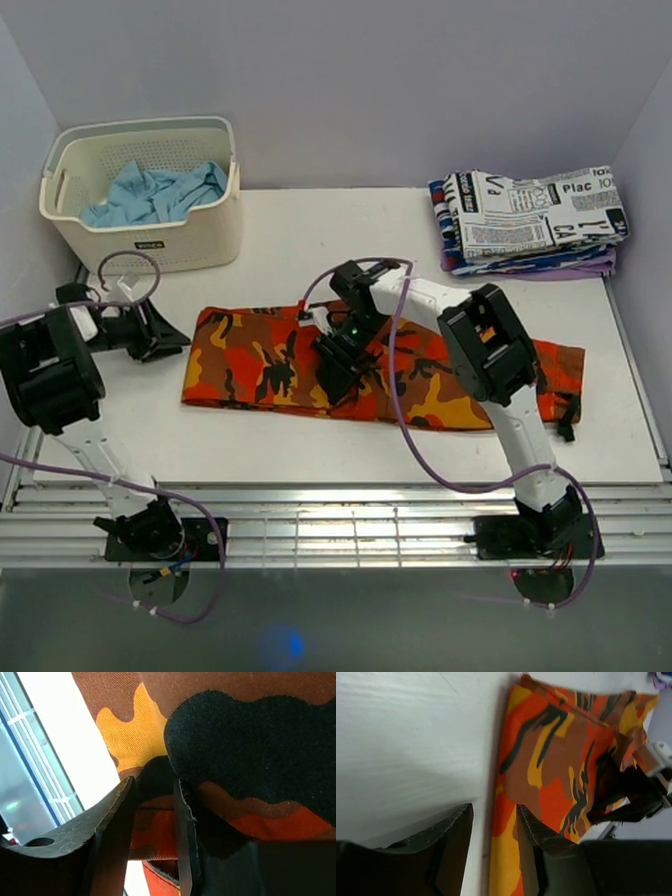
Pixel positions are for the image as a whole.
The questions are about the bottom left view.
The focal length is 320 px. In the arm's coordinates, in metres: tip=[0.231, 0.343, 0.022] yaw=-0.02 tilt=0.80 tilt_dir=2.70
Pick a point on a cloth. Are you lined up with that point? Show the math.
Cloth: at (272, 675)
Going straight down, the gripper lands at: (154, 786)
Error right in the image ≈ 0.049 m
Error up in the image ≈ 0.069 m
Image right, in the arm's axes = (cos(yaw), sin(yaw)) = (cos(-0.02), sin(-0.02)) = (1.000, -0.020)
Image up, in the arm's axes = (-sin(yaw), cos(yaw)) = (0.020, 1.000)
Move = error right * image right + error up * image up = 0.049 * (1.000, -0.020) + 0.069 * (0.020, 1.000) = (0.050, 0.068) m
Goal = tip + move = (0.231, 0.343) + (0.050, 0.068) = (0.281, 0.411) m
Distance to move = sqrt(0.050^2 + 0.068^2) = 0.084 m
Lined up (within 0.02 m)? 0.084 >= 0.02, so no
